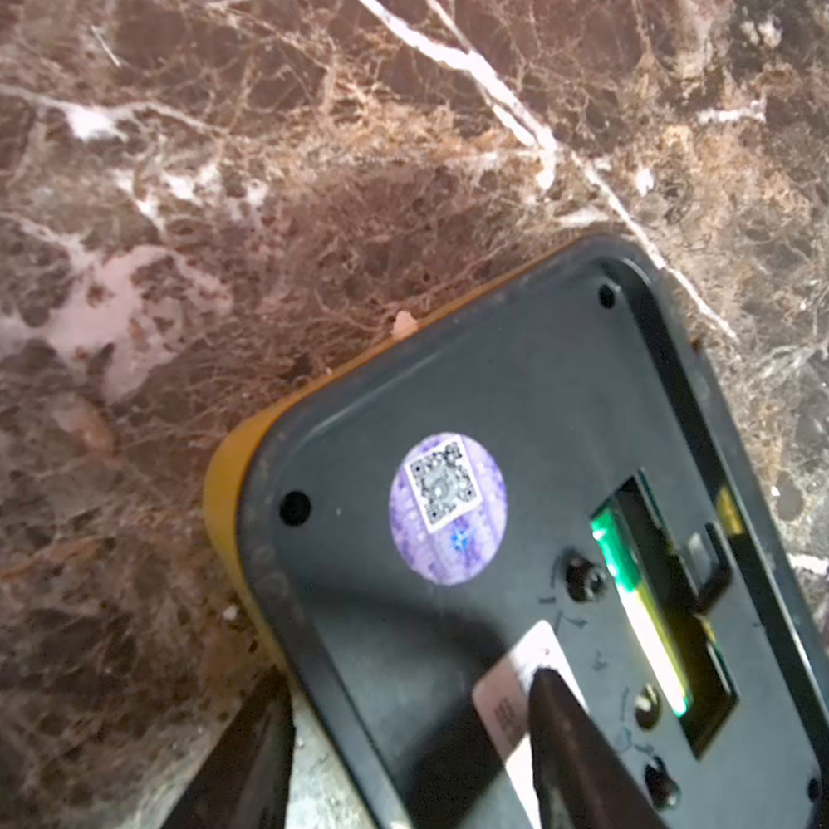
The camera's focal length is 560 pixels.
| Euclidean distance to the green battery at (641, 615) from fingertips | 5.2 cm |
